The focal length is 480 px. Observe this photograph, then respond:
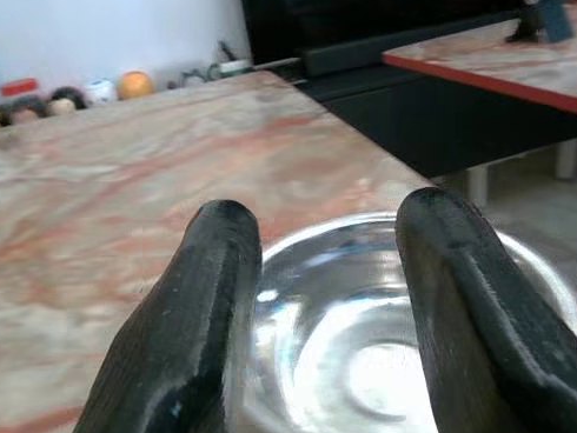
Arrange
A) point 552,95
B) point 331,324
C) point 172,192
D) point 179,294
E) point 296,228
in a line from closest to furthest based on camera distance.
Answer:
point 179,294 → point 331,324 → point 296,228 → point 172,192 → point 552,95

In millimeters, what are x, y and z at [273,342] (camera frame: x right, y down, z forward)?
(-7, 59, 227)

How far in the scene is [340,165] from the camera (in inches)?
17.92

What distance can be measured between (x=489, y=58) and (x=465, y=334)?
76.5cm

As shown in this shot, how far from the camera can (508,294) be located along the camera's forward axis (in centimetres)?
6.4

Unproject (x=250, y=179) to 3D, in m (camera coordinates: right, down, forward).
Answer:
(-0.036, -0.036, 0.463)

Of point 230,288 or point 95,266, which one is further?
point 95,266

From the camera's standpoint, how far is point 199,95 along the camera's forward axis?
32.29 inches

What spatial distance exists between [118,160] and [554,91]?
51.9cm

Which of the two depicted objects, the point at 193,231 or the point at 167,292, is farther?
the point at 193,231

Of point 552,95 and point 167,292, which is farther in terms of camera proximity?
point 552,95

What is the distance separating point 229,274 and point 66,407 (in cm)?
21.5

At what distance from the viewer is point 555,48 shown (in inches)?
27.72

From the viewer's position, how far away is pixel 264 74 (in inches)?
34.58

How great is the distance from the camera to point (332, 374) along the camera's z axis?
225 millimetres

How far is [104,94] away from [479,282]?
149.5 centimetres

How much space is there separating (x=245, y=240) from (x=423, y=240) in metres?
0.03

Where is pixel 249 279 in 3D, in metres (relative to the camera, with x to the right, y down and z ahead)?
(-0.007, 0.011, 0.082)

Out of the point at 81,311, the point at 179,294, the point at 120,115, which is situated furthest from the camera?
the point at 120,115

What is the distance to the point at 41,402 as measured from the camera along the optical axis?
0.810 ft

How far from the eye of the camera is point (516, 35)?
0.78 meters

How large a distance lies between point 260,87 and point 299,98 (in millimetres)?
125

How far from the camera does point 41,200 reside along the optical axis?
507mm
